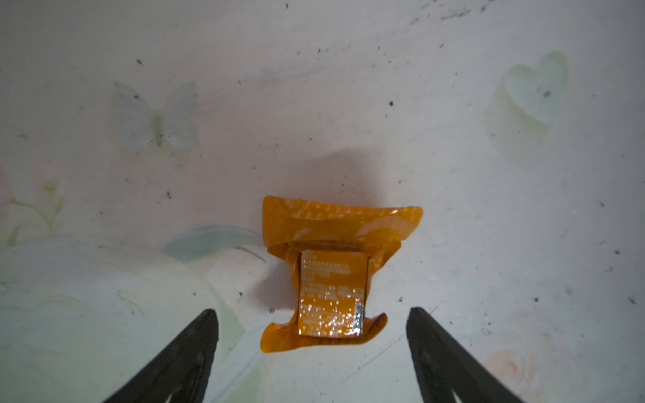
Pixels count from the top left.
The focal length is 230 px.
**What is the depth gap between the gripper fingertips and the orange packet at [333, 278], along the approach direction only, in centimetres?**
1.3 cm

